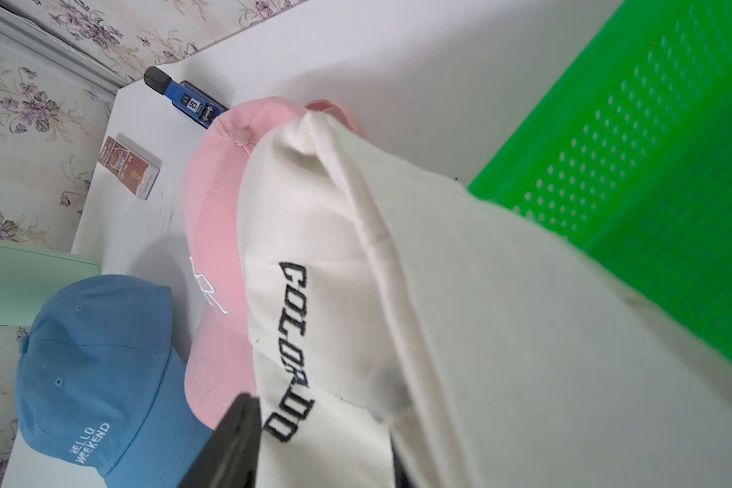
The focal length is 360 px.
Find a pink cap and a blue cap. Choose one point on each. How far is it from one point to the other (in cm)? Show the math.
Pink cap: at (219, 368), depth ≈ 30.8 cm
Blue cap: at (105, 415), depth ≈ 33.0 cm
Offset in the image plane ≈ 12.1 cm
Depth offset = 33.0 - 30.8 = 2.2 cm
Distance = √(offset in the image plane² + depth offset²) = √(12.1² + 2.2²) = 12.3 cm
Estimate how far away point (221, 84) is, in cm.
50.9
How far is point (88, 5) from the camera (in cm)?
58.3
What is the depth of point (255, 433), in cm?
9.0
